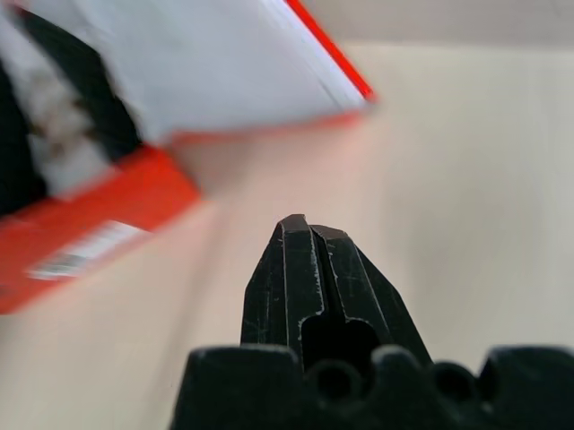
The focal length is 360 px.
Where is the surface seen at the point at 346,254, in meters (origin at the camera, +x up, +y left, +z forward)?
(-0.008, -0.013, 0.073)

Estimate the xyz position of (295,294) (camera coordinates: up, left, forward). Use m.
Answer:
(-0.014, -0.002, 0.063)

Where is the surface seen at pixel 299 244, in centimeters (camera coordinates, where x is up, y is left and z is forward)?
(-0.6, -0.3, 7.4)

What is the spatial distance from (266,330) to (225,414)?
18 millimetres

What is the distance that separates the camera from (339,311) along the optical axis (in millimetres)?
62

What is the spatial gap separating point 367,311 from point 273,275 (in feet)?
0.061

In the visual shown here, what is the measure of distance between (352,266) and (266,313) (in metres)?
0.020

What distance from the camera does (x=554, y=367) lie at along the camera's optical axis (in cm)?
4.7

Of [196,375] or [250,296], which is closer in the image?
[196,375]

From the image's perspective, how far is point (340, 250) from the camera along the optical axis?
0.074m

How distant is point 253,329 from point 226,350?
0.038ft

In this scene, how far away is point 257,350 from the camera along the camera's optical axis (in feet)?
0.161

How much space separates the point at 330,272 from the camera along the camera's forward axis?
0.070m

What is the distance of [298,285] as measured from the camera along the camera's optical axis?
65 mm

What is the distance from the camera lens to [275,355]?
49 millimetres

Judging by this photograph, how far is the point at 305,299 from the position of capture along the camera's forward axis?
62 millimetres

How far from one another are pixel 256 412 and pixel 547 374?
3.9 cm

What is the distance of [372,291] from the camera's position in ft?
0.216
